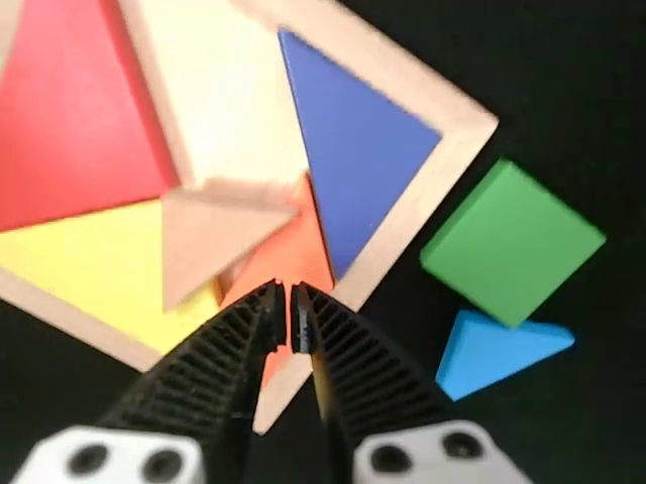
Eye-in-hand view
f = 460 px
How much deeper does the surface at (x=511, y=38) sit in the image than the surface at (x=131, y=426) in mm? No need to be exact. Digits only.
32
